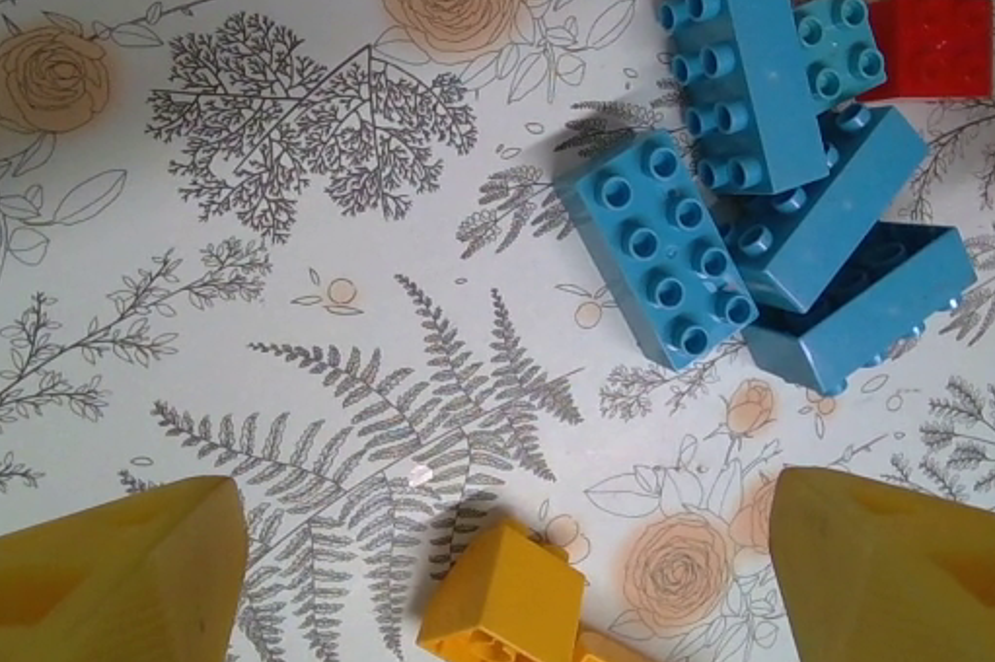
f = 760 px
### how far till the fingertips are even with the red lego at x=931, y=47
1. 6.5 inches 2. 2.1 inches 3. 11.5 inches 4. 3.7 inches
1

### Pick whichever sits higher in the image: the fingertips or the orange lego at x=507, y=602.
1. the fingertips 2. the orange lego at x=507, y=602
1

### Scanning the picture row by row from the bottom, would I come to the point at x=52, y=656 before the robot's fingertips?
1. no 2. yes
2

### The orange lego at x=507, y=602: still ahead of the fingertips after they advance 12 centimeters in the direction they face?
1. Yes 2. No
2

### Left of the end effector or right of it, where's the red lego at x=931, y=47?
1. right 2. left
1

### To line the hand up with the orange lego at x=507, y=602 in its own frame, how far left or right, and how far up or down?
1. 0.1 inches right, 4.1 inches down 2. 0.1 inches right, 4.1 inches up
1

